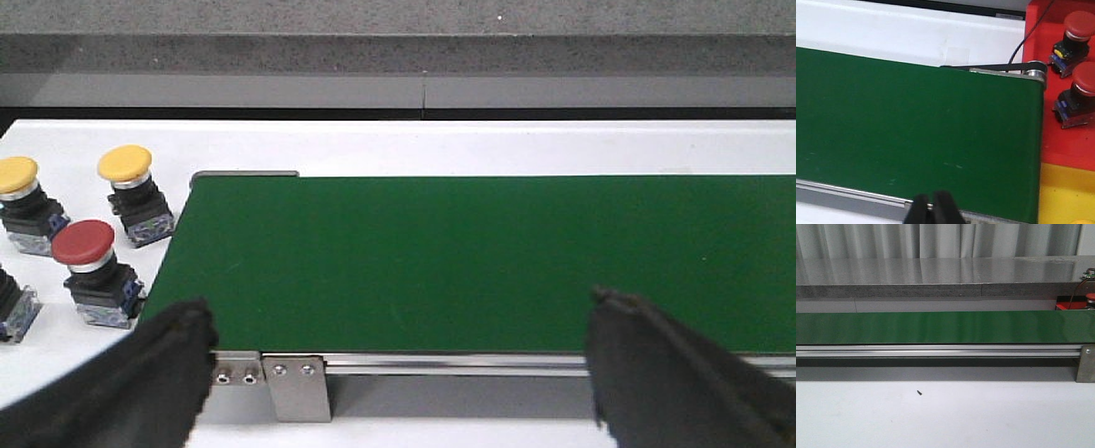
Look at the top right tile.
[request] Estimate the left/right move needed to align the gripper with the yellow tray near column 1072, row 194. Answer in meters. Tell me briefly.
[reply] About 0.144 metres to the right, I think.
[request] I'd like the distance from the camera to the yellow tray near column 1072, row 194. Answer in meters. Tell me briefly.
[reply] Looks like 0.362 metres.
